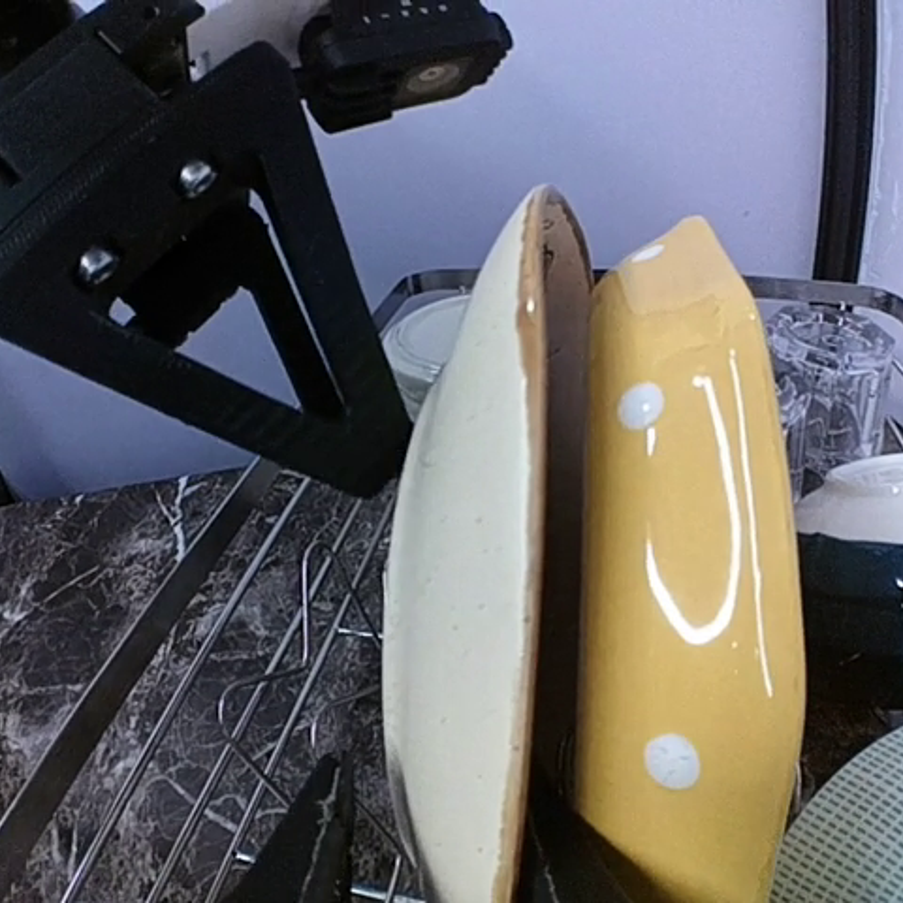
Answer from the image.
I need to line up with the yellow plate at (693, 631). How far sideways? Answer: right: 3.0 centimetres
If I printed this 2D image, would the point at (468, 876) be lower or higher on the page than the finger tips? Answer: lower
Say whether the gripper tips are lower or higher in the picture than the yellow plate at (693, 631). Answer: lower
